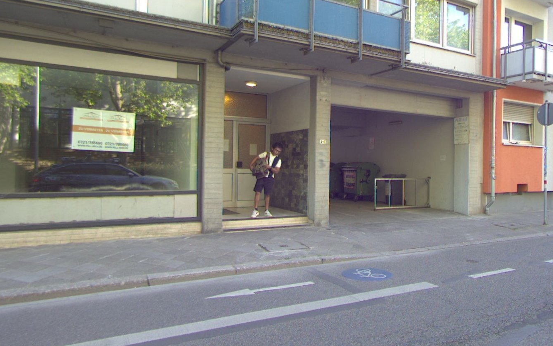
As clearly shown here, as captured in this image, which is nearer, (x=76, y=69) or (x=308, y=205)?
(x=76, y=69)

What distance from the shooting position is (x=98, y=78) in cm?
836

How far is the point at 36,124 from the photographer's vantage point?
1867 cm

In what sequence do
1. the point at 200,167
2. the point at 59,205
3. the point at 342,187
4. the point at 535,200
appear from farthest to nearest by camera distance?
the point at 342,187
the point at 535,200
the point at 200,167
the point at 59,205

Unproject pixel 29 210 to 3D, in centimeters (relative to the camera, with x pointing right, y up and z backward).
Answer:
(-408, -59, -722)

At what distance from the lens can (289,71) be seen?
9.38 metres

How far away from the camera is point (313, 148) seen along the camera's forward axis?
30.8 feet

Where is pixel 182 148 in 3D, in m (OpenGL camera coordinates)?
(-2.07, 0.53, -9.31)

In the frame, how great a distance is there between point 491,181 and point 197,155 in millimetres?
8811

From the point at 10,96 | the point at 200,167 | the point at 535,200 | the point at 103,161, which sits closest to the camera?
the point at 200,167

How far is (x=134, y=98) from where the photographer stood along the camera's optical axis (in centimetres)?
1105

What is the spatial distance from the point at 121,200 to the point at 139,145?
391 inches

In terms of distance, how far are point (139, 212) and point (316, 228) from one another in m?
3.62

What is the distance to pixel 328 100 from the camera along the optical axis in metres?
10.2

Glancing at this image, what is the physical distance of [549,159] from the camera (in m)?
13.2

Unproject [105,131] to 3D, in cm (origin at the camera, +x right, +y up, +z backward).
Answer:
(-307, 72, -767)

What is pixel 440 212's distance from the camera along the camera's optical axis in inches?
446

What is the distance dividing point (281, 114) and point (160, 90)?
3.06 metres

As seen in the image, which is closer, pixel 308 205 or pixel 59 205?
pixel 59 205

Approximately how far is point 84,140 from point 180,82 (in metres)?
2.15

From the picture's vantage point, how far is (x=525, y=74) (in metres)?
11.1

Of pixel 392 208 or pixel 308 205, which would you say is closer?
pixel 308 205

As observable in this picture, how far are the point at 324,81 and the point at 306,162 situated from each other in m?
1.87
